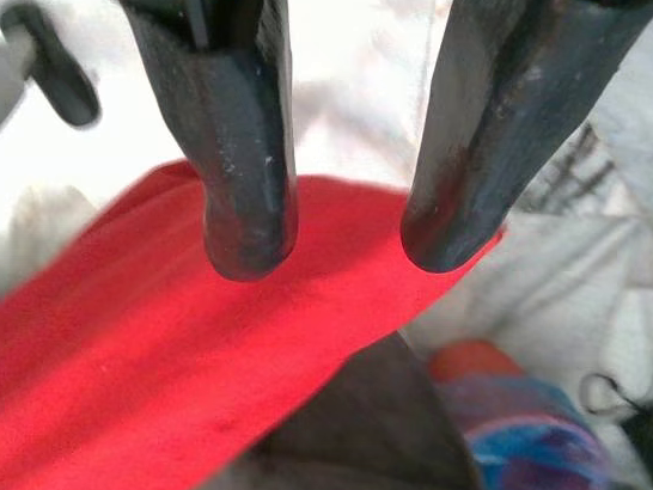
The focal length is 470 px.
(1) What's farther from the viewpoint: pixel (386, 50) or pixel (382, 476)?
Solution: Pixel (386, 50) sits farther back.
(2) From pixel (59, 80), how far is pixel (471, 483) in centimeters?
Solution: It comes to 69.8 cm.
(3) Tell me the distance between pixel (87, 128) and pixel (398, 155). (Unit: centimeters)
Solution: 47.7 cm
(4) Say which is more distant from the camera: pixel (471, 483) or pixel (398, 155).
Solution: I think pixel (398, 155).
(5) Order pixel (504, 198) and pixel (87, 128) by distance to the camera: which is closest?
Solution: Pixel (504, 198) is the nearer one.
